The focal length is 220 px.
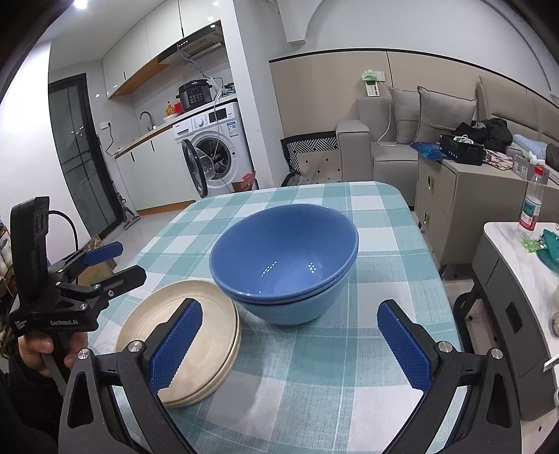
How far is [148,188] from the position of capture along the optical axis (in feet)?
6.308

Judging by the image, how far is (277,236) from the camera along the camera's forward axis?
0.302 metres

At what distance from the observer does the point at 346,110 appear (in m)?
1.510

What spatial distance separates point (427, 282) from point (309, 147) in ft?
5.819

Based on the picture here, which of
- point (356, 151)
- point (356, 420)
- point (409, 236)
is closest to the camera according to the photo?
point (356, 420)

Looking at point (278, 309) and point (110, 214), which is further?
point (110, 214)

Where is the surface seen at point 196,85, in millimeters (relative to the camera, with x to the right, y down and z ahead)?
(-727, -1226, 1219)

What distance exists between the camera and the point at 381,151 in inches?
45.34

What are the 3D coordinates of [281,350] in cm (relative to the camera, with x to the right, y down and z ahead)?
(-1.0, 12.5, 22.5)

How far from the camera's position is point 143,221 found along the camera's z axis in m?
2.036

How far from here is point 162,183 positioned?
1.839 meters

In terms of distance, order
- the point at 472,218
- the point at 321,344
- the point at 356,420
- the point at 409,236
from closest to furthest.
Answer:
the point at 356,420, the point at 321,344, the point at 409,236, the point at 472,218

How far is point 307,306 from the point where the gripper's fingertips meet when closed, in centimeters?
5.9

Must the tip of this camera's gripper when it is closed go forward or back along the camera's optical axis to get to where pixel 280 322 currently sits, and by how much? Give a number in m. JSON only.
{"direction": "forward", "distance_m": 0.084}

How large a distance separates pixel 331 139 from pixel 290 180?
51.7 centimetres

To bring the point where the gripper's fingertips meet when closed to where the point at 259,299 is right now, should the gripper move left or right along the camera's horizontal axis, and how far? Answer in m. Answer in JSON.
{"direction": "left", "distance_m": 0.026}

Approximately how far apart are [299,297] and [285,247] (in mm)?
140

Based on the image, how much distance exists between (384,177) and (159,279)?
1.154m

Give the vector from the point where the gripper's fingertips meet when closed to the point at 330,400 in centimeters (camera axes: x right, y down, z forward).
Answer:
(3.9, 11.9, 3.6)

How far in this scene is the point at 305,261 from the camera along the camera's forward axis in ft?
0.962

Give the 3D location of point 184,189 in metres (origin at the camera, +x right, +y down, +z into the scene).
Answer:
(-0.993, -0.501, 1.820)

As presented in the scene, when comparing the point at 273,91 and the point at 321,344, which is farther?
the point at 273,91

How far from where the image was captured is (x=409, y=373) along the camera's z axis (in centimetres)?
6.5

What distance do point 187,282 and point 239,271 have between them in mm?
102

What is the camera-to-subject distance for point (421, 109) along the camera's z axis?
98.6 cm

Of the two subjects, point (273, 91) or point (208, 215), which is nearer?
point (208, 215)

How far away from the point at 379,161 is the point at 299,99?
101.5 centimetres
